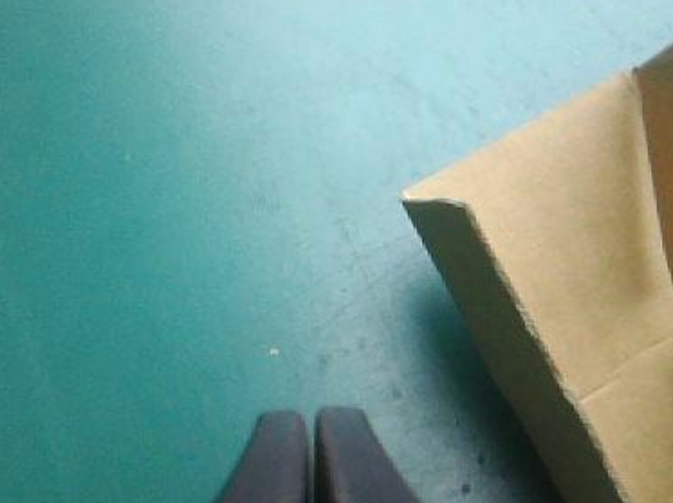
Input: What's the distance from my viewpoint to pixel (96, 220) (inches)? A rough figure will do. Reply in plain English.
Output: I'd estimate 15 inches.
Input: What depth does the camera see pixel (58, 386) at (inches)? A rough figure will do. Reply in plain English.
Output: Somewhere near 14 inches.
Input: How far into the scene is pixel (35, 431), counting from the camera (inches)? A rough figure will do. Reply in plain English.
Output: I'd estimate 14 inches.
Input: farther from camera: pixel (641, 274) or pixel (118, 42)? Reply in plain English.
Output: That's pixel (118, 42).
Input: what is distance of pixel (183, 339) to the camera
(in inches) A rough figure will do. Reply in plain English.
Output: Around 15 inches.
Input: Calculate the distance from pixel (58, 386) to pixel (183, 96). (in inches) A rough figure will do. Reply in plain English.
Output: They're about 6 inches apart.
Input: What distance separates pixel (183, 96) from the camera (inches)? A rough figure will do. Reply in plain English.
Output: Close to 16 inches.
